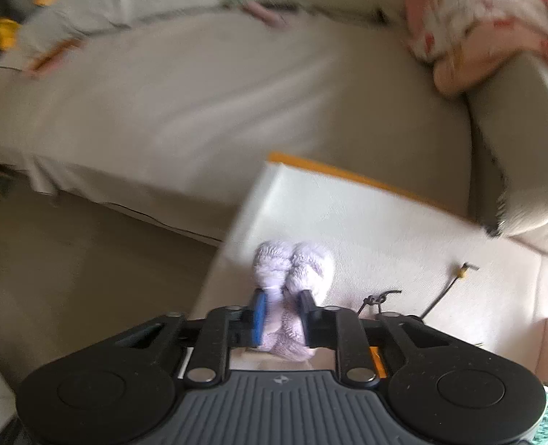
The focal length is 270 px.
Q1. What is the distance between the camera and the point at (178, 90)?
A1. 44cm

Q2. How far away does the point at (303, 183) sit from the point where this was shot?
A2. 26cm

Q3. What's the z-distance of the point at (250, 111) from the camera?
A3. 39cm

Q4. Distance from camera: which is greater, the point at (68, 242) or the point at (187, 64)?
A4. the point at (68, 242)

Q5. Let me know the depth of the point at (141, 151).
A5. 41cm

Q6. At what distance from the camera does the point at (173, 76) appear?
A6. 46cm

